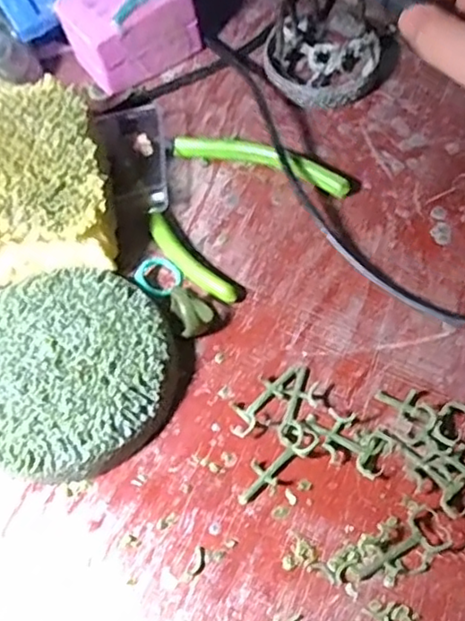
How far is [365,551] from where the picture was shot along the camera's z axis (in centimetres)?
24.7

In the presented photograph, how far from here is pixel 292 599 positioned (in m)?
0.243

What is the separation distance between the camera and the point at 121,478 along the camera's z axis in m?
0.284

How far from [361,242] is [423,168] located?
0.200ft

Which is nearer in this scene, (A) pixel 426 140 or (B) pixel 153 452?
(B) pixel 153 452

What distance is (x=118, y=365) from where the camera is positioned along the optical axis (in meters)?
0.290

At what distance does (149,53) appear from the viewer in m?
0.403

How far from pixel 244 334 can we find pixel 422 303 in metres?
0.091

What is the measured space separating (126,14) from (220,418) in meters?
0.236

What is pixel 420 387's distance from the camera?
28.4cm

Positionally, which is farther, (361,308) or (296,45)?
(296,45)

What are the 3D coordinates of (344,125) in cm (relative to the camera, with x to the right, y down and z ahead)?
(6.8, -10.4, 37.5)

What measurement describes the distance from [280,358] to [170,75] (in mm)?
210

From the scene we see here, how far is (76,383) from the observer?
0.289m

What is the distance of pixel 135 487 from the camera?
28.2 cm

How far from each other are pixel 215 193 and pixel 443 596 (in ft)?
0.799

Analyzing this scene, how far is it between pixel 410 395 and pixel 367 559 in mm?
79

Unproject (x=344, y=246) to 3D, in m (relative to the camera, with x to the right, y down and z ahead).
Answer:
(0.060, -0.031, 0.323)

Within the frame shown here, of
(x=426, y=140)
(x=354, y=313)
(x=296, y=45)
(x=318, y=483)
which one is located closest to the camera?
(x=318, y=483)

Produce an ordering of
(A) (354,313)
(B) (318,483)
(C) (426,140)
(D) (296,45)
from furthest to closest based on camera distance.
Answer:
(D) (296,45) → (C) (426,140) → (A) (354,313) → (B) (318,483)

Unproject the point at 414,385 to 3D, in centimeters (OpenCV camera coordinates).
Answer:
(8.8, 3.7, 28.5)

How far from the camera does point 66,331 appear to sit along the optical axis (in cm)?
30.2

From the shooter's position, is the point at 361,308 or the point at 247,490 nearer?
the point at 247,490
